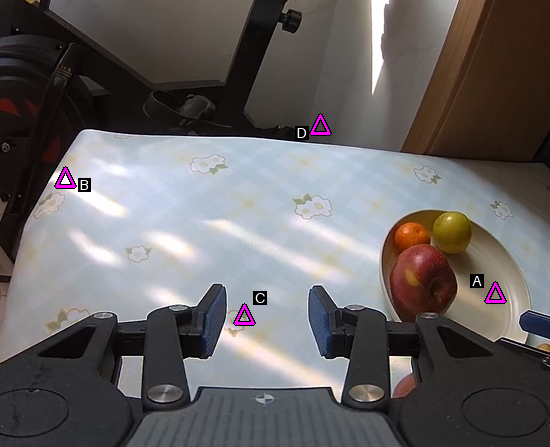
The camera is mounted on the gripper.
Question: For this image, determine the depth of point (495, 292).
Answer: About 12.7 in.

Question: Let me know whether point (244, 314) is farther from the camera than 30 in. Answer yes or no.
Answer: No.

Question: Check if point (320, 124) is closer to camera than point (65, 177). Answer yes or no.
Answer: No.

